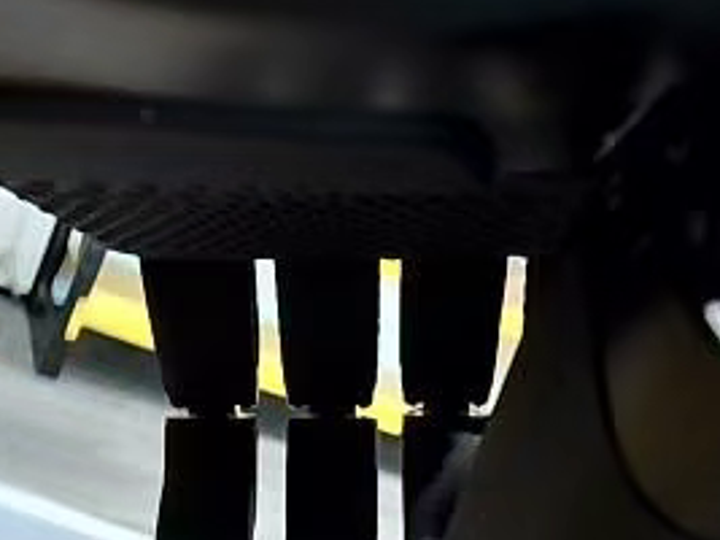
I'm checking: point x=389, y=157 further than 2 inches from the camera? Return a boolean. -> true
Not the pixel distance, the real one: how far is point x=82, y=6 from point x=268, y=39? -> 0.5 inches
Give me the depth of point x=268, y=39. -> 2.6 inches
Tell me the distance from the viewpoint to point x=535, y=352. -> 2.9 inches
